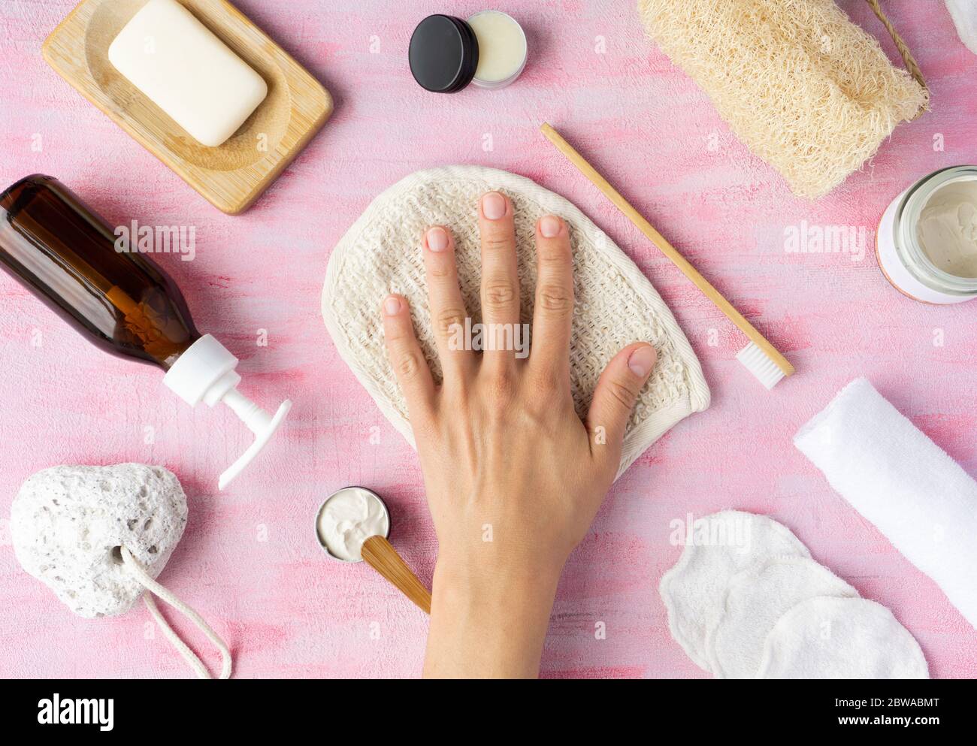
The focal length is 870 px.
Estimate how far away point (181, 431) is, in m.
0.47
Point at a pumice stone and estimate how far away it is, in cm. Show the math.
Pixel: (97, 530)
Opposite edges: (16, 554), (185, 507)
Apparent size = sqrt((185 - 16)^2 + (554 - 507)^2) = 175 px
Physical size ≈ 8.9 cm
Depth = focal length * physical size / apparent size = 870 * 8.9 / 175 = 44.2 cm
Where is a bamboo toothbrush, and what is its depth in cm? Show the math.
Pixel: (758, 342)
Opposite edges: (543, 122), (784, 376)
Apparent size = sqrt((784 - 543)^2 + (376 - 122)^2) = 350 px
Physical size ≈ 17.9 cm
Depth = focal length * physical size / apparent size = 870 * 17.9 / 350 = 44.5 cm
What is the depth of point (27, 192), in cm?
43.4
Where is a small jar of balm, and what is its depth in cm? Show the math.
Pixel: (467, 52)
Opposite edges: (409, 58), (527, 45)
Apparent size = sqrt((527 - 409)^2 + (58 - 45)^2) = 119 px
Physical size ≈ 6.1 cm
Depth = focal length * physical size / apparent size = 870 * 6.1 / 119 = 44.6 cm
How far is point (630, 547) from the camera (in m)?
0.46
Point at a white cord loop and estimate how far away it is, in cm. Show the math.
Pixel: (185, 612)
Opposite edges: (120, 549), (227, 678)
Apparent size = sqrt((227 - 120)^2 + (678 - 549)^2) = 168 px
Physical size ≈ 8.6 cm
Depth = focal length * physical size / apparent size = 870 * 8.6 / 168 = 44.5 cm
